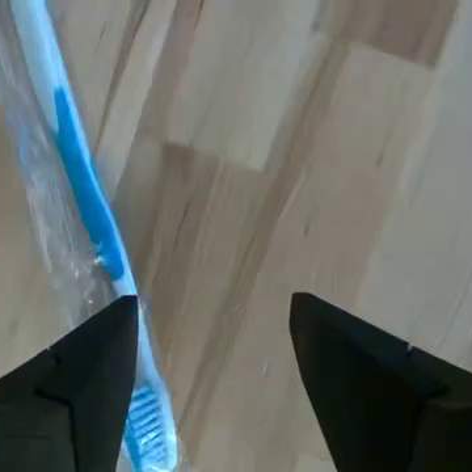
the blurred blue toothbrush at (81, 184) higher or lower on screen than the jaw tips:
higher
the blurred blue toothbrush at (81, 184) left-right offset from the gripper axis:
43 mm left
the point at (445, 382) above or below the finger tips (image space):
below
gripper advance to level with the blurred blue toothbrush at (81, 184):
39 mm
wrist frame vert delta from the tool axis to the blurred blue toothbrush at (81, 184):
23 mm up
